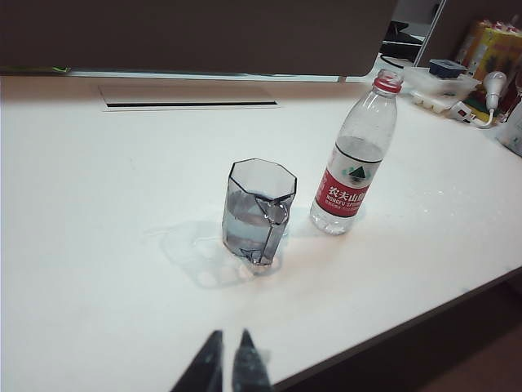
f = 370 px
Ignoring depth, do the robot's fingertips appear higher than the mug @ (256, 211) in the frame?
no
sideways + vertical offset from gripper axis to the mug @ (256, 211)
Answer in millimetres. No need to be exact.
6 mm to the left and 130 mm down
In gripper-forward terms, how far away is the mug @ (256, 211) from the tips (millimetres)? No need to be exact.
280 mm
